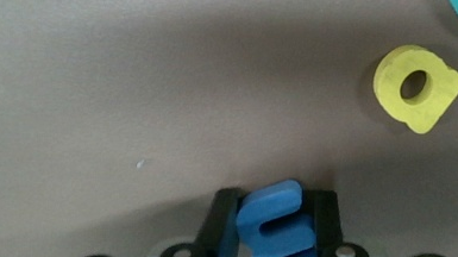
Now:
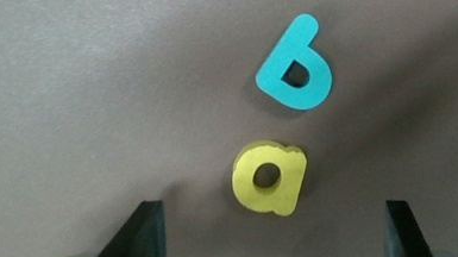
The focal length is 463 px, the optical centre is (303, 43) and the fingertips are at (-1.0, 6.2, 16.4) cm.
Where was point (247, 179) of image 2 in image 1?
[397, 79]
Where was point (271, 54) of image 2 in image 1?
out of view
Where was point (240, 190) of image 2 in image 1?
[385, 88]
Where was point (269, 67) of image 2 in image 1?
out of view
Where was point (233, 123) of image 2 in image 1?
[400, 16]
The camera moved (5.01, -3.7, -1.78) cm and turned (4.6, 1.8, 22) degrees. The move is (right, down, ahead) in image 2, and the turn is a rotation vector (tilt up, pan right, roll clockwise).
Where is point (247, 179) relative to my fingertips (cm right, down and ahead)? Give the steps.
Match in image 1: (397, 79)
Lens distortion: small
Corrected for the turn = (397, 79) rotated by (-4.6, -1.8, -22) degrees = (396, 80)
Parallax in x = 396 − 247 = 149 px
Pixels from centre = 396 − 303 = 93 px
Depth = (focal length × move right − pixels from centre × move ahead) / parallax = (463 × 5.01 − 93 × (-1.78)) / 149 = (2319.63 − (-165.54)) / 149 = 2485.17 / 149 = 16.7 cm
Right of the camera = (x − centre x) × depth / focal length = (247 − 303) × 16.7 / 463 = -2.0 cm
Down from the camera = (y − centre y) × depth / focal length = (179 − 43) × 16.7 / 463 = 4.9 cm
Offset = (right, down, depth) − fingertips = (-2.0, 4.9, 16.7) − (-1.0, 6.2, 16.4) = (-1.0, -1.3, 0.3) cm
If I closed now, would that point be between the fingertips? maybe
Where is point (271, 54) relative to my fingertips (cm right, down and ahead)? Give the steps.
Match in image 1: out of view, so can't triangulate
Depth ≈ 16.5 cm
Right of the camera = (x − centre x) × depth / focal length = (271 − 303) × 16.5 / 463 = -1.1 cm
Down from the camera = (y − centre y) × depth / focal length = (54 − 43) × 16.5 / 463 = 0.4 cm
Offset = (right, down, depth) − fingertips = (-1.1, 0.4, 16.5) − (-1.0, 6.2, 16.4) = (-0.1, -5.8, 0.1) cm
If I closed now, would that point be between the fingertips? no
